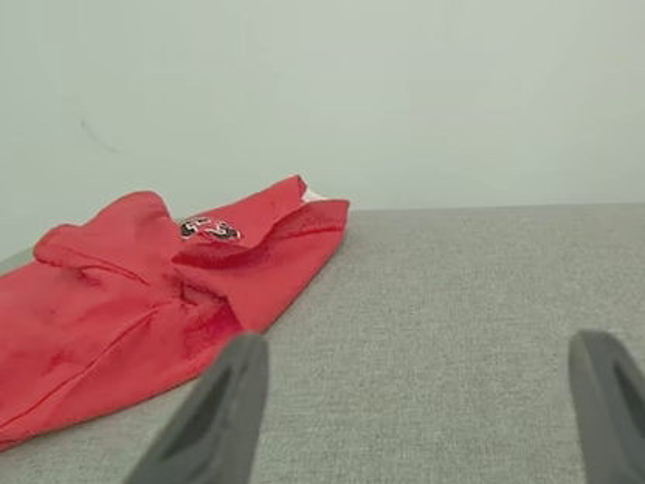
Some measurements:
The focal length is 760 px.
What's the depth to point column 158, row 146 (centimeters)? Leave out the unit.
66.9

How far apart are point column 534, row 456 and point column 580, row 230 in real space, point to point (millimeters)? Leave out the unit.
197

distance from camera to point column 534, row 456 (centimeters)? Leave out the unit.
25.9

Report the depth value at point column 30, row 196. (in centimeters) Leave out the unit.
70.4

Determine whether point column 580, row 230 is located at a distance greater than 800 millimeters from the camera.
Nope

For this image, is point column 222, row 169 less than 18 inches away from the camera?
Nope

